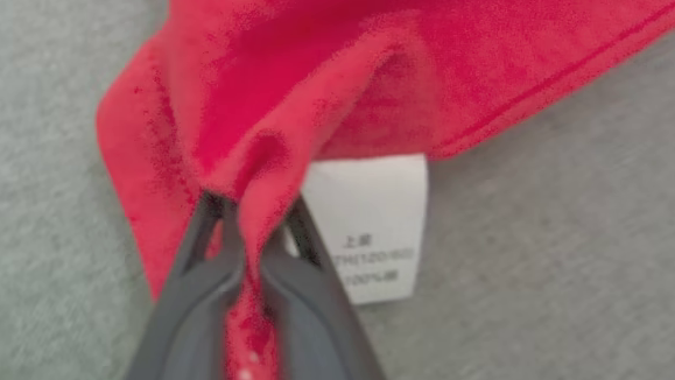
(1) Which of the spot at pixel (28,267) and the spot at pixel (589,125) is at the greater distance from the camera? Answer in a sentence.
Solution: The spot at pixel (589,125) is further away.
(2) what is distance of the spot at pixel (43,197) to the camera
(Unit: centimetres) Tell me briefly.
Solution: 11.9 cm, roughly.
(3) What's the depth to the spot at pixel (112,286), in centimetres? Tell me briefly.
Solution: Roughly 11.4 cm from the viewpoint.
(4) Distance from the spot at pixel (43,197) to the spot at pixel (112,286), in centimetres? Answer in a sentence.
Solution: They're about 2.6 cm apart.
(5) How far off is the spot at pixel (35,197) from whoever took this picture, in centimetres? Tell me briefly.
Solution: Maybe 11.9 cm.
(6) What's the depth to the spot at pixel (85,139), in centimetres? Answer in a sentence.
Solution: That's 12.8 cm.
